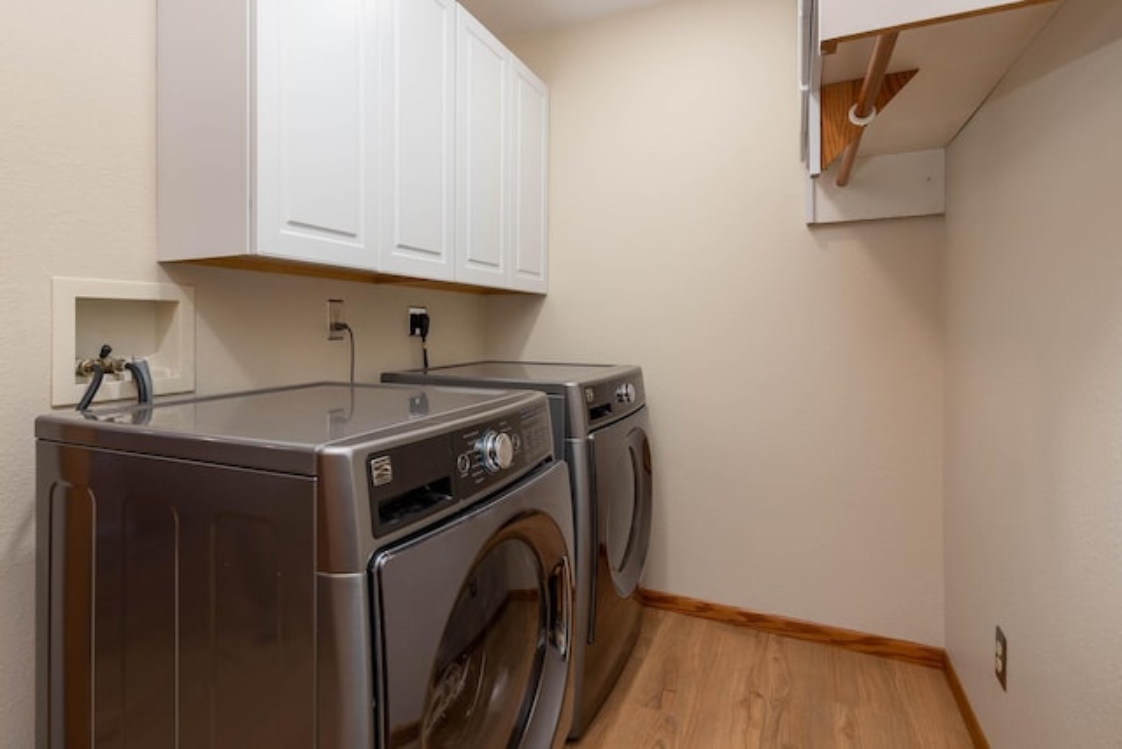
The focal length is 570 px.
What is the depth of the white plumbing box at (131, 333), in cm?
120.0
